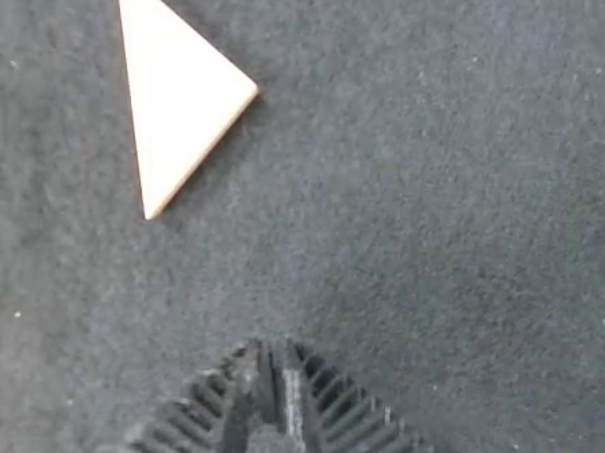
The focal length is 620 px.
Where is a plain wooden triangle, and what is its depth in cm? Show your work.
Pixel: (175, 86)
Edges: (130, 91), (248, 77)
Span in the image = √((248 - 130)² + (91 - 77)²) = 119 px
Actual span ≈ 2.3 cm
Distance from the camera = focal length · actual span / span in the image = 620 · 2.3 / 119 = 12.0 cm
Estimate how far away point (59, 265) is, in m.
0.133
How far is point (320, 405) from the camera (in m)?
0.108
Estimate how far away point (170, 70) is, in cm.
12.1
